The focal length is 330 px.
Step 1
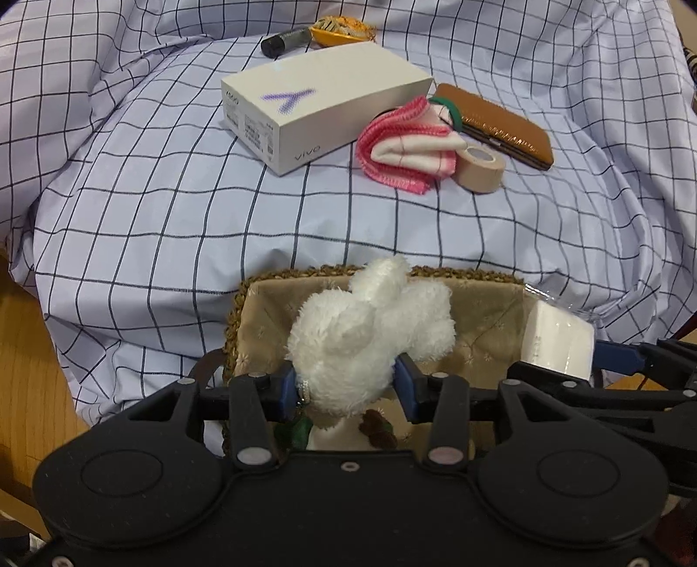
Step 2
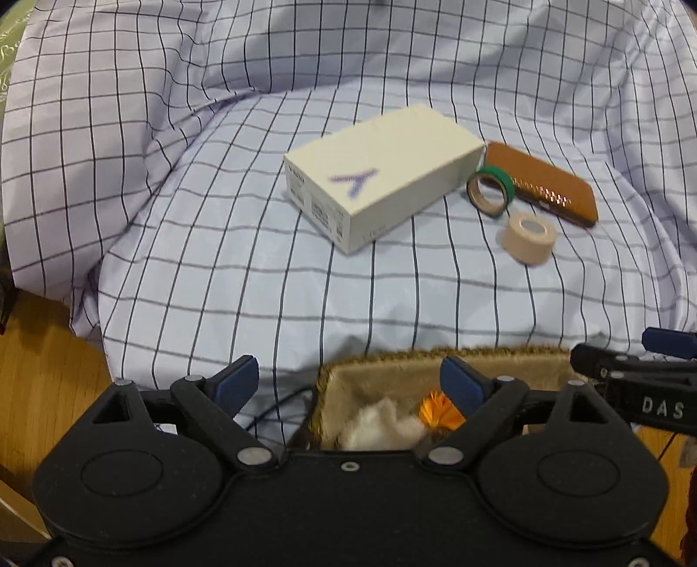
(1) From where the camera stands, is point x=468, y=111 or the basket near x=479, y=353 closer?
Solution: the basket near x=479, y=353
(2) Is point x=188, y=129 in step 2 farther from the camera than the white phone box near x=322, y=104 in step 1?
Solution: yes
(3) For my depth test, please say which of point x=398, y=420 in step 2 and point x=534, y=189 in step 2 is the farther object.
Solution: point x=534, y=189 in step 2
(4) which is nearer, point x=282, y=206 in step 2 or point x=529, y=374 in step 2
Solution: point x=529, y=374 in step 2
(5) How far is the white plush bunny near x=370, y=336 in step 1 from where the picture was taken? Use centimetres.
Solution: ~12.6 centimeters
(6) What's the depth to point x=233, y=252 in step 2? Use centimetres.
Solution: ~26.8 centimeters
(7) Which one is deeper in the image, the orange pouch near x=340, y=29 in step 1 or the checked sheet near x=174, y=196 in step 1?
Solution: the orange pouch
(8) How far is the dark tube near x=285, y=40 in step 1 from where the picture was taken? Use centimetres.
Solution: ~31.9 centimeters
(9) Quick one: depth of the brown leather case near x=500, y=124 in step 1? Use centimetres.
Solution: ~29.9 centimeters
